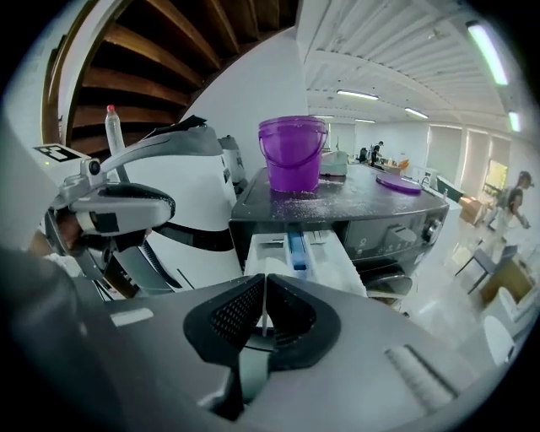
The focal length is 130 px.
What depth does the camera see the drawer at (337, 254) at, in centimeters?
18.9
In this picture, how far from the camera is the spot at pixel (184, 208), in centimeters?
36.3
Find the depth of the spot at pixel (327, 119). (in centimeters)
410.5
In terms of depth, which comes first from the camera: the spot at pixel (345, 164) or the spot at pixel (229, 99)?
spot at pixel (345, 164)
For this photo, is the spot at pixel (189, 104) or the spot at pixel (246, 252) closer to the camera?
spot at pixel (246, 252)
